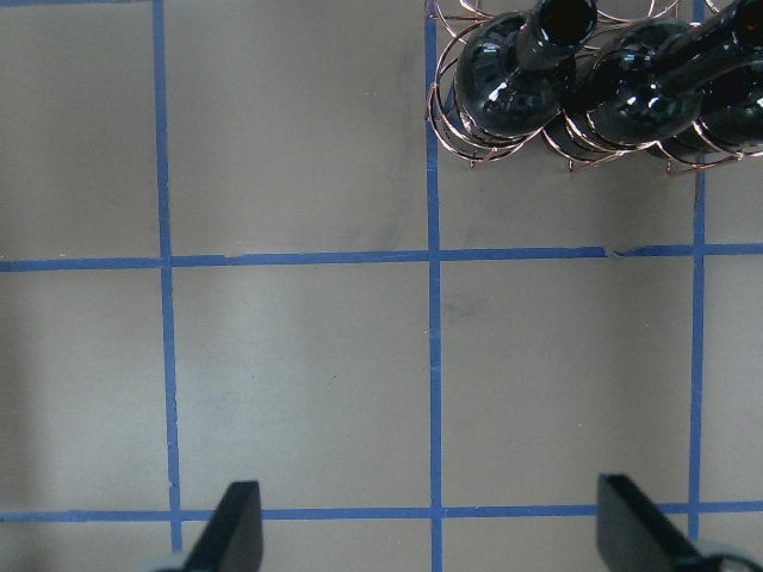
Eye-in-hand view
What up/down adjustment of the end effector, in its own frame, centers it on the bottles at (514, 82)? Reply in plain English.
The gripper should go 15.8 cm up.

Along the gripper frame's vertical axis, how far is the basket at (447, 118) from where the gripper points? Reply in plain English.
It's 15.9 cm up in the gripper's frame.

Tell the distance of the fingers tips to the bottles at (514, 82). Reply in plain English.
I estimate 23.4 cm.

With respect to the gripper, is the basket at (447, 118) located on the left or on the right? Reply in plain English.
My answer: right.

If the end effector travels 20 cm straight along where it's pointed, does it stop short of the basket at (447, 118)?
Yes.

